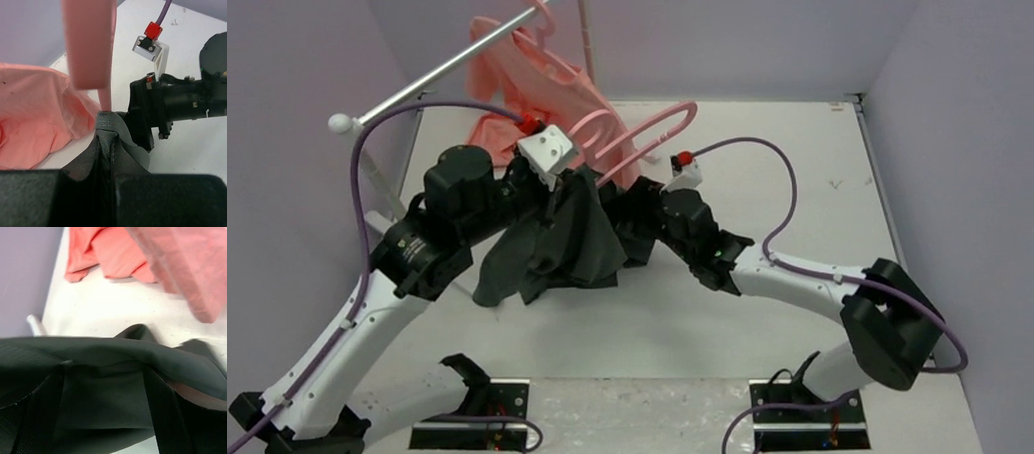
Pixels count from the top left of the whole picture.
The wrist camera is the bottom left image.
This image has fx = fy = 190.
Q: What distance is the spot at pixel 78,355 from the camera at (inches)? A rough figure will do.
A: The spot at pixel 78,355 sits about 5 in away.
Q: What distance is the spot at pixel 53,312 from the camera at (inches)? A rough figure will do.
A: The spot at pixel 53,312 sits about 23 in away.
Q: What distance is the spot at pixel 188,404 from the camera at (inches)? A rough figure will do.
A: The spot at pixel 188,404 sits about 3 in away.
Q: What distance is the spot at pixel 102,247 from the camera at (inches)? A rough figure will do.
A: The spot at pixel 102,247 sits about 16 in away.
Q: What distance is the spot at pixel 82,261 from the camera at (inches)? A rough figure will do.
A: The spot at pixel 82,261 sits about 18 in away.
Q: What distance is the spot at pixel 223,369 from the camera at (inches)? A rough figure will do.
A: The spot at pixel 223,369 sits about 9 in away.
